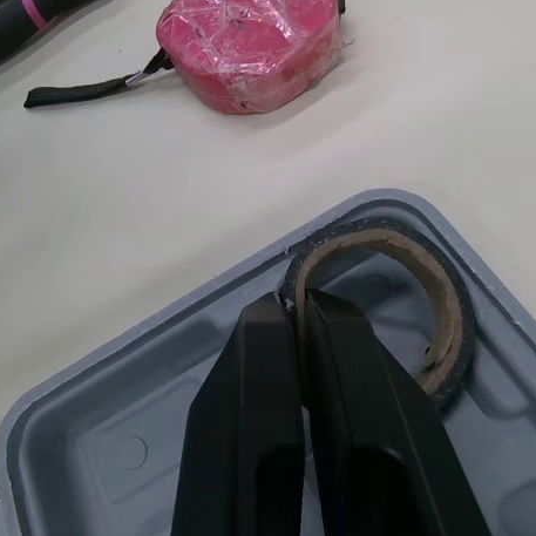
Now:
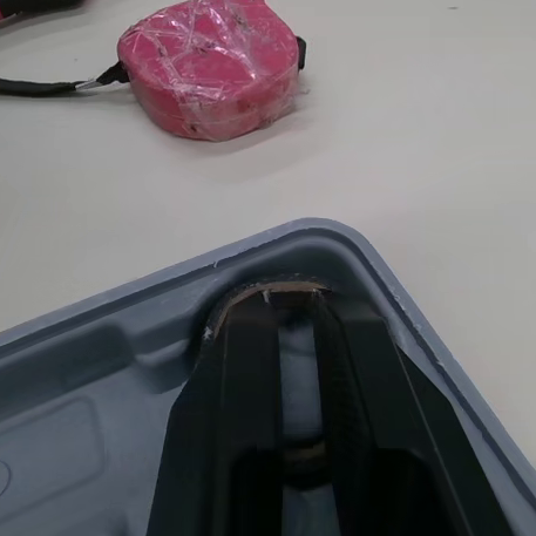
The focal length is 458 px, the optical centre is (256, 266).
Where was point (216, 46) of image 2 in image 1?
[251, 13]
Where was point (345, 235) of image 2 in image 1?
[408, 202]
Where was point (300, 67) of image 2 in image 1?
[341, 12]
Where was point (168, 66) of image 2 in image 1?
[208, 47]
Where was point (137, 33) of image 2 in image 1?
[172, 16]
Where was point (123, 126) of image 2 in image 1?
[177, 112]
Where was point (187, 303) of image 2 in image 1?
[266, 289]
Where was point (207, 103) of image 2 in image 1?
[252, 80]
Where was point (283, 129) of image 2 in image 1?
[331, 85]
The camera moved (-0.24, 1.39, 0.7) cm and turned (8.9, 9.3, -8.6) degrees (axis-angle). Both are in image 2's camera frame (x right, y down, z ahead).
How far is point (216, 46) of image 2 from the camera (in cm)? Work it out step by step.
Same point in image 1: (251, 13)
Lens distortion: small
Without the rotation = (251, 13) rotated by (-8.9, -9.3, 8.6) degrees = (210, 94)
Disparity in y = 94 - 46 = 48 px
Pixels from centre = 94 - 266 = -172 px
Depth = (focal length · move down - pixels from centre · move ahead) / disparity = (458 · 1.39 - (-172) · 0.7) / 48 = (636.62 - (-120.4)) / 48 = 757.02 / 48 = 15.8 cm
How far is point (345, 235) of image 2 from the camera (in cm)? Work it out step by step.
Same point in image 1: (408, 202)
Lens distortion: small
Without the rotation = (408, 202) rotated by (-8.9, -9.3, 8.6) degrees = (331, 291)
Disparity in y = 291 - 235 = 56 px
Pixels from centre = 291 - 266 = 25 px
Depth = (focal length · move down - pixels from centre · move ahead) / disparity = (458 · 1.39 - 25 · 0.7) / 56 = (636.62 - 17.5) / 56 = 619.12 / 56 = 11.1 cm
